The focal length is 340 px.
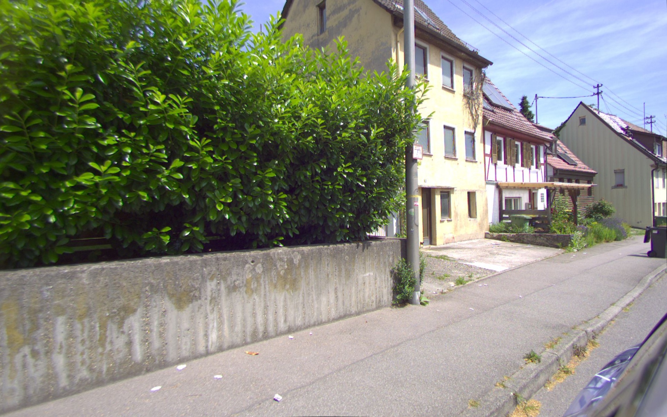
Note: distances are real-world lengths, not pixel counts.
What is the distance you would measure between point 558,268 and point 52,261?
933cm

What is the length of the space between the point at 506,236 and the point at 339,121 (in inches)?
480

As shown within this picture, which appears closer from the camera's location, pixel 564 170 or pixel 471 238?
pixel 471 238

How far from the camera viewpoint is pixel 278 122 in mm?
3456

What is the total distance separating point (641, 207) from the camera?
23.4 meters

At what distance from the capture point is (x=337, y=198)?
4119mm

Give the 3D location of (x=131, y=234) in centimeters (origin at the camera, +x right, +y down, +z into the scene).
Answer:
(-173, 26, 302)

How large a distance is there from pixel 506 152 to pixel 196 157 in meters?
15.9

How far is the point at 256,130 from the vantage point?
10.5 feet

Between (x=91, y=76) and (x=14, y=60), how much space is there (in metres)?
0.47

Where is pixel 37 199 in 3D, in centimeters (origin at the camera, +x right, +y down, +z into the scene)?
(-204, -3, 241)

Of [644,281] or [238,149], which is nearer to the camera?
[238,149]

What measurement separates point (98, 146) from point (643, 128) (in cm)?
4407

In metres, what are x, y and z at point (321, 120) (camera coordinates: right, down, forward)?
(-0.08, -0.86, 3.70)

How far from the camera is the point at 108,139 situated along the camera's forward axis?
8.30 ft

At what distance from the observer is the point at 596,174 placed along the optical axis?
77.2ft

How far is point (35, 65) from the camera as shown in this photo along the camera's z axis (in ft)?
7.34

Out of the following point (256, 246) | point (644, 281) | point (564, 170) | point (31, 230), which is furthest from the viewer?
point (564, 170)

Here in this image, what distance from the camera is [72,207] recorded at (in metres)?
2.47

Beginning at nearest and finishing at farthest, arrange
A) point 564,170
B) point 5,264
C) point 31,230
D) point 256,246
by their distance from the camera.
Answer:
point 31,230 < point 5,264 < point 256,246 < point 564,170

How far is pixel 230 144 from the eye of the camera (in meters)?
3.13

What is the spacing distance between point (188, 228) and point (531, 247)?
39.0ft

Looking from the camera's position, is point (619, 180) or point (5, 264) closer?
point (5, 264)
